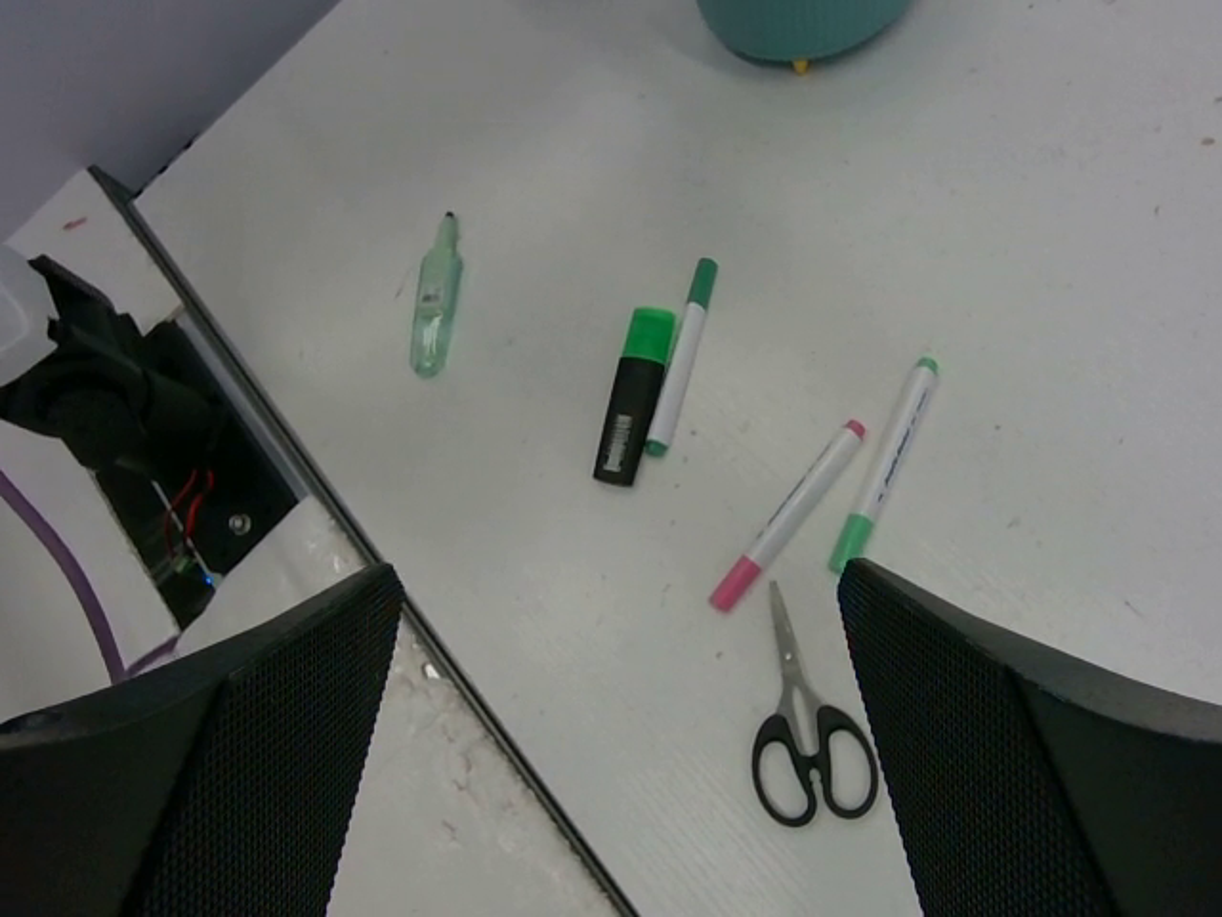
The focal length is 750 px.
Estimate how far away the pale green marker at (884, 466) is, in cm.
39.6
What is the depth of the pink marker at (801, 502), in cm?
39.7
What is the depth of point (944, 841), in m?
0.102
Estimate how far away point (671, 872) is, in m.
0.368
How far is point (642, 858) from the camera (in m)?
0.373
